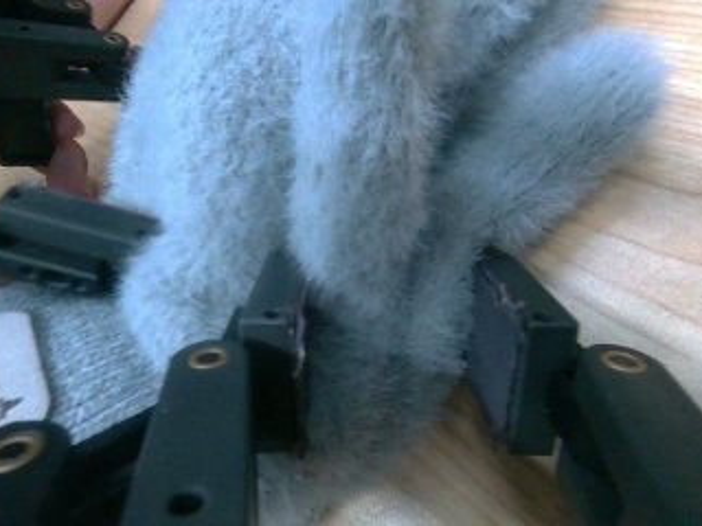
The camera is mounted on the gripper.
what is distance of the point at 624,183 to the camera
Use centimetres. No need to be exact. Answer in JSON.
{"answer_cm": 11}
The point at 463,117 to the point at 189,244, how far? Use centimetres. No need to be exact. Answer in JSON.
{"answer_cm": 7}
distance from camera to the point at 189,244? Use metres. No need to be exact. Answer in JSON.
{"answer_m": 0.11}
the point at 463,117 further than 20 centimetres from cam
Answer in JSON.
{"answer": false}
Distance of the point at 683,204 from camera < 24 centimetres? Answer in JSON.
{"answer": true}
